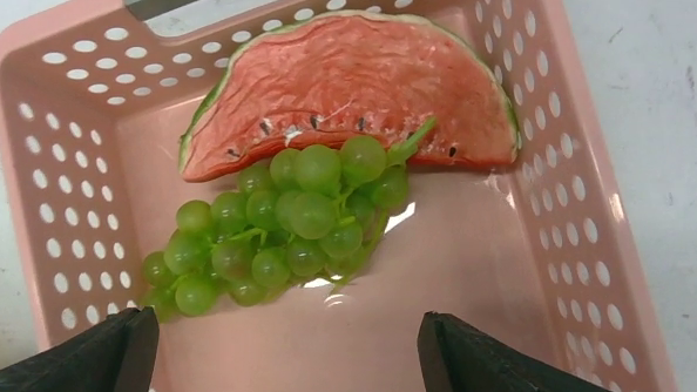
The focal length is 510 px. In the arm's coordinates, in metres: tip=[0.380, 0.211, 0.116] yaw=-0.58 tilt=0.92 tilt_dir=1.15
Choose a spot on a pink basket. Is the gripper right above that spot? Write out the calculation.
Pink basket: at (281, 372)
Where the gripper would land: (334, 299)
Offset right in the image ~ -0.027 m
Offset up in the image ~ -0.037 m
Image right, in the arm's axes = (cos(yaw), sin(yaw)) = (cos(-0.58), sin(-0.58)) = (0.836, -0.548)
Image up, in the arm's axes = (-sin(yaw), cos(yaw)) = (0.548, 0.836)
Move = offset right * image right + offset up * image up = -0.027 * (0.836, -0.548) + (-0.037) * (0.548, 0.836) = (-0.043, -0.016) m
Target = tip + move = (0.380, 0.211) + (-0.043, -0.016) = (0.337, 0.195) m
Distance to move = sqrt((-0.043)**2 + (-0.016)**2) = 0.046 m
Lined up (within 0.02 m)? 0.046 >= 0.02, so no
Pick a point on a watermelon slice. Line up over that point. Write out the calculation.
Watermelon slice: at (350, 73)
Where the gripper would land: (334, 299)
Offset right in the image ~ 0.011 m
Offset up in the image ~ 0.099 m
Image right, in the arm's axes = (cos(yaw), sin(yaw)) = (cos(-0.58), sin(-0.58)) = (0.836, -0.548)
Image up, in the arm's axes = (-sin(yaw), cos(yaw)) = (0.548, 0.836)
Move = offset right * image right + offset up * image up = 0.011 * (0.836, -0.548) + 0.099 * (0.548, 0.836) = (0.063, 0.077) m
Target = tip + move = (0.380, 0.211) + (0.063, 0.077) = (0.443, 0.288) m
Distance to move = sqrt(0.063**2 + 0.077**2) = 0.099 m
Lined up already (within 0.02 m)? 0.099 >= 0.02, so no
